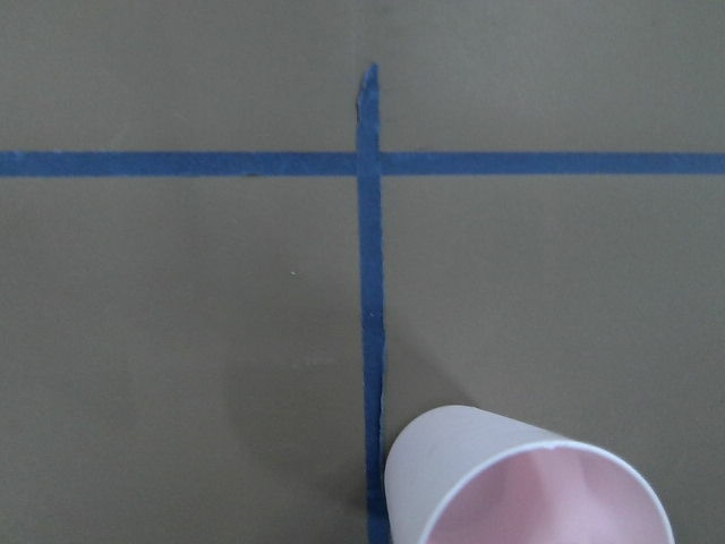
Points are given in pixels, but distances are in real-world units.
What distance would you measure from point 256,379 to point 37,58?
0.488 ft

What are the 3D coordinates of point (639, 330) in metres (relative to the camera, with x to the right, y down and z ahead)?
(0.124, 0.025, 0.236)

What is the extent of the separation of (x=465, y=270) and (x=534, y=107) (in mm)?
78

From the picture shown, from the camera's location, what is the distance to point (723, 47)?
0.244 m

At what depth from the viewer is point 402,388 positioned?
0.720ft

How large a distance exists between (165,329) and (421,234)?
110mm

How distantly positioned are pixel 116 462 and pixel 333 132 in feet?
0.510

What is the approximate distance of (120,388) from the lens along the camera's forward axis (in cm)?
20.3

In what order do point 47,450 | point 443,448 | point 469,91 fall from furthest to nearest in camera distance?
point 469,91 > point 47,450 > point 443,448

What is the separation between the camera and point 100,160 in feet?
0.665

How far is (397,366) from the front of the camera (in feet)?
0.719

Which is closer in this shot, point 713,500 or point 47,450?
point 47,450

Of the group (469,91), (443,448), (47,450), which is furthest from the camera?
(469,91)

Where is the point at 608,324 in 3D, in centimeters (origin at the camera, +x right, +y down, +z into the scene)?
(10.9, 2.2, 23.4)

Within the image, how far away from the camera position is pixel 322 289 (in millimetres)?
215

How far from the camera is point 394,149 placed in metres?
0.219

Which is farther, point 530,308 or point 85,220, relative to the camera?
point 530,308

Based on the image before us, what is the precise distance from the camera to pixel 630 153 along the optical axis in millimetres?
236

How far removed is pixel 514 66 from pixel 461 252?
84mm

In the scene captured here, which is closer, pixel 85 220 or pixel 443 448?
pixel 443 448

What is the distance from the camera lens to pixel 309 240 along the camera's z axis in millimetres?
214

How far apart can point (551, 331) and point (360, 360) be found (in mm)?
84

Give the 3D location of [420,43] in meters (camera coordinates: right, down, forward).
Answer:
(0.024, -0.097, 0.221)
